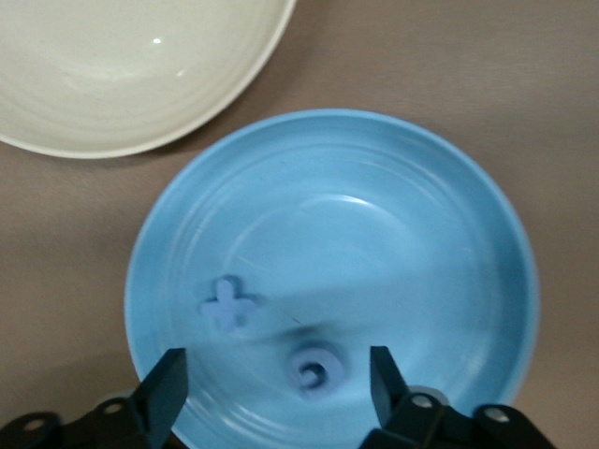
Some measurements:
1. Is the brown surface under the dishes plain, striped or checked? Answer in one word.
Plain
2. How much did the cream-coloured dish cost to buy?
Can't tell from the photo.
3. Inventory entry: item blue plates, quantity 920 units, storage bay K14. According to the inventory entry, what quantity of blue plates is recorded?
The entry records 920 units of blue plates.
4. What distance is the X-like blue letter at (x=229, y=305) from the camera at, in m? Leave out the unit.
0.197
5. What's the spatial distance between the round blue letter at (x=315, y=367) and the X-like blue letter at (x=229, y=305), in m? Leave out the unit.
0.059
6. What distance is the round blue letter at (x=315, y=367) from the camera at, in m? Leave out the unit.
0.201
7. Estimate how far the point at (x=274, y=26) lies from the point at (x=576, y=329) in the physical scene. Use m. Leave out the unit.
0.233
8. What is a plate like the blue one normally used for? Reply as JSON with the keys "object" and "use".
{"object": "blue plate", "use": "serving or holding food"}
